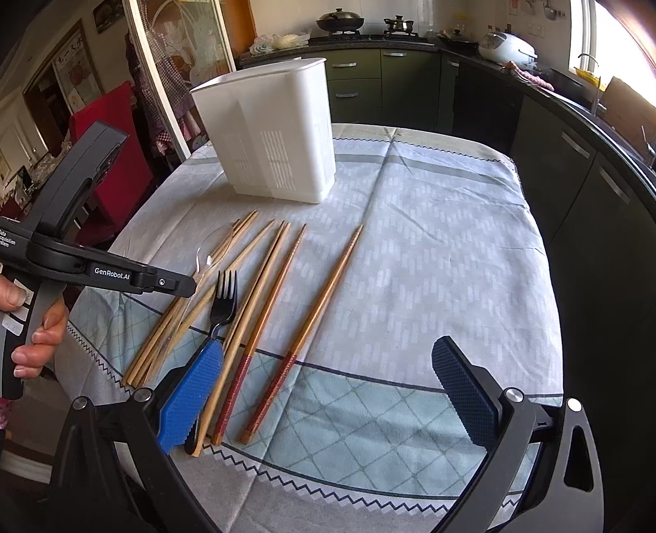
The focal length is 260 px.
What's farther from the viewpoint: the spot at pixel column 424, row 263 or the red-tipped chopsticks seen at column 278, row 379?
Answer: the spot at pixel column 424, row 263
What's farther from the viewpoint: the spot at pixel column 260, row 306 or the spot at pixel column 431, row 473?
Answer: the spot at pixel column 260, row 306
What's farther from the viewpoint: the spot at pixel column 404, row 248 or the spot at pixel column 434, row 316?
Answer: the spot at pixel column 404, row 248
